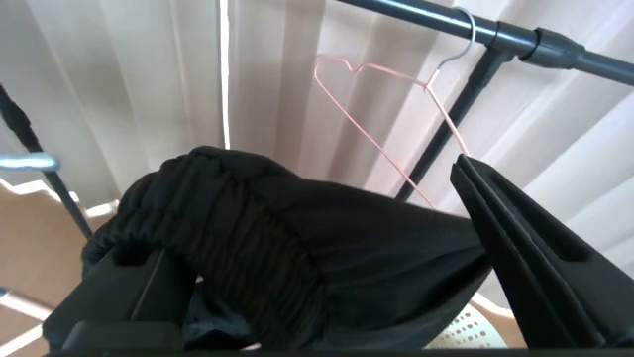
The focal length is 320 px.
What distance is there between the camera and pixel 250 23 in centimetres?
62.6

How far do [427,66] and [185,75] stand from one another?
0.551 meters

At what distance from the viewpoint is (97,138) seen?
96.3cm

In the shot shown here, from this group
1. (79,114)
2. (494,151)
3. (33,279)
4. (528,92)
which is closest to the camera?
(528,92)

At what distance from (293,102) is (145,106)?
1.355 feet

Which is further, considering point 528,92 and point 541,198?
point 541,198

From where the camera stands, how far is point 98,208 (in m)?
1.321

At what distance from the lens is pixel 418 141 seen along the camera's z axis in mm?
760

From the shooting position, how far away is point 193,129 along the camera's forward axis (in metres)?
0.898

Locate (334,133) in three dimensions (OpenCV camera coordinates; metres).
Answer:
(0.048, -0.119, 0.840)

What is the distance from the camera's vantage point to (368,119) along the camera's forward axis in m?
0.751

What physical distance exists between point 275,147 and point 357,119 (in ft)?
0.859

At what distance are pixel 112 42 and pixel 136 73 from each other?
8.3 centimetres

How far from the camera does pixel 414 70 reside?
2.038 ft

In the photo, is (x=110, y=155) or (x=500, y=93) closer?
(x=500, y=93)

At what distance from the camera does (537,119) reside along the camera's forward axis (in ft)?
2.169

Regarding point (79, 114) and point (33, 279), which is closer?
point (79, 114)

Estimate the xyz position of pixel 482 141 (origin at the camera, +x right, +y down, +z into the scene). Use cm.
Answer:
(38.0, -8.6, 72.6)

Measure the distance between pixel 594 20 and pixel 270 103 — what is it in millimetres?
629

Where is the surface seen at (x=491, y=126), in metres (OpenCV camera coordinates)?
(0.382, -0.114, 0.693)

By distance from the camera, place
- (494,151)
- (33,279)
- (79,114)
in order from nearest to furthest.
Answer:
(494,151) < (79,114) < (33,279)

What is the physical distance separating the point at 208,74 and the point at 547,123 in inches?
29.40

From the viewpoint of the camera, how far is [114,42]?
70.6cm
